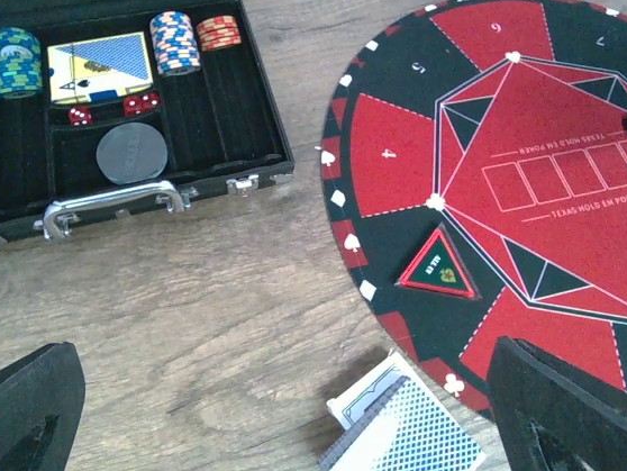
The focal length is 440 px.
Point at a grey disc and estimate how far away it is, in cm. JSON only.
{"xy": [133, 154], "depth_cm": 38.3}
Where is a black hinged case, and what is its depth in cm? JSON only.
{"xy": [10, 173], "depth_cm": 37.4}
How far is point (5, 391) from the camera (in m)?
0.07
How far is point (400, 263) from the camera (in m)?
0.37
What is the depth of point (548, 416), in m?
0.07
